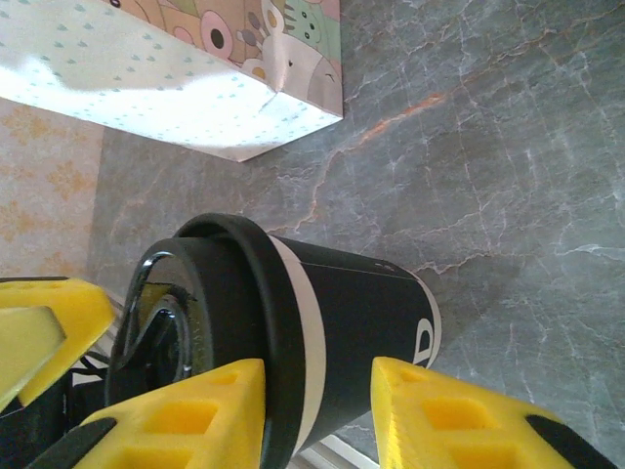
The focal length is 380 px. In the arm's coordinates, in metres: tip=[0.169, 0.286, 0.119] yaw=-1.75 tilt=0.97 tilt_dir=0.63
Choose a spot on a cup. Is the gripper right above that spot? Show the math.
Cup: at (322, 322)
Going straight down, the gripper lands at: (318, 375)
Error right in the image: about -0.008 m
Error up in the image: about 0.012 m
Image right, in the arm's axes = (cos(yaw), sin(yaw)) = (cos(-1.75), sin(-1.75)) = (-0.178, -0.984)
Image up, in the arm's axes = (-sin(yaw), cos(yaw)) = (0.984, -0.178)
Move = error right * image right + error up * image up = -0.008 * (-0.178, -0.984) + 0.012 * (0.984, -0.178) = (0.013, 0.006) m
Target = tip + move = (0.169, 0.286) + (0.013, 0.006) = (0.182, 0.292) m
Distance to move = sqrt(0.013^2 + 0.006^2) = 0.014 m
Lined up (within 0.02 m)? 0.014 < 0.02, so yes
